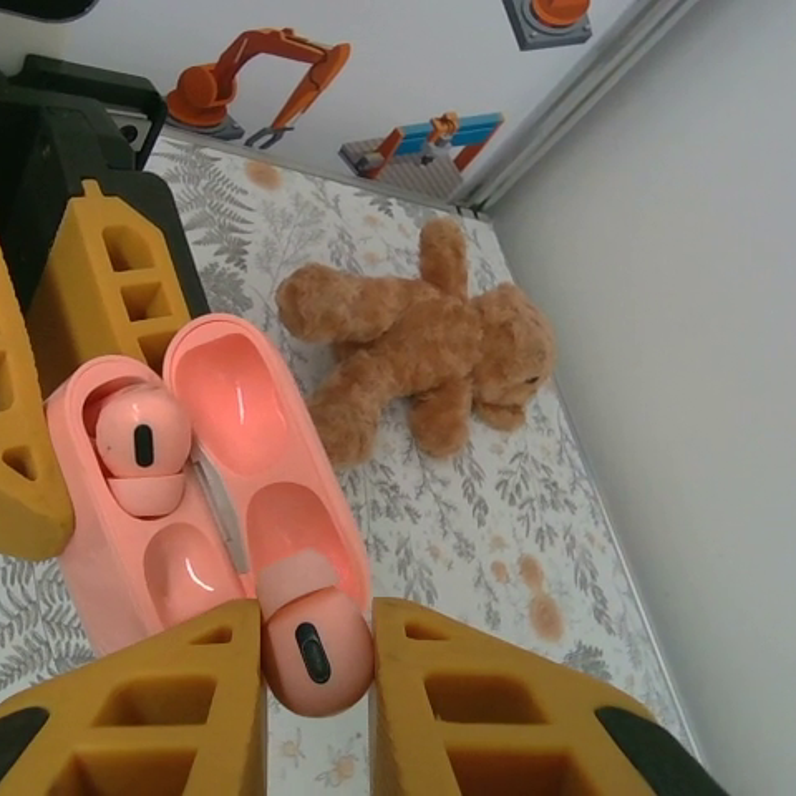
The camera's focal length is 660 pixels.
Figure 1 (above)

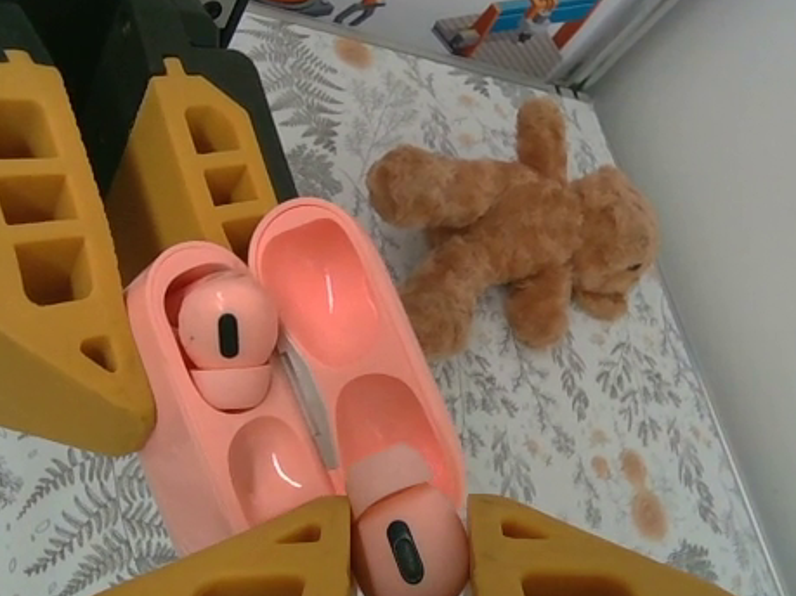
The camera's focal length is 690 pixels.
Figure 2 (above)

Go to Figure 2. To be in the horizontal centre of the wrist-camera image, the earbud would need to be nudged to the right.
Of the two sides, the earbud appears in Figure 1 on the left.
